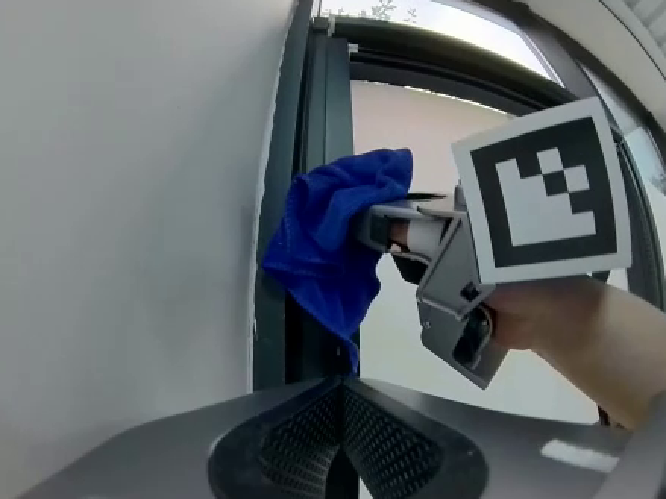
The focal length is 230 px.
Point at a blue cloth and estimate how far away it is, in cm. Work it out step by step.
Pixel: (314, 258)
Opposite edges: (277, 230), (378, 259)
Size in the image = sqrt((378 - 277)**2 + (259 - 230)**2) = 105 px
Actual size ~ 7.8 cm
Distance from the camera = focal length * actual size / size in the image = 230 * 7.8 / 105 = 17.1 cm
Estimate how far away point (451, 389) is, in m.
0.273
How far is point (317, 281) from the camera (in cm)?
16.6
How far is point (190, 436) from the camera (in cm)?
5.3
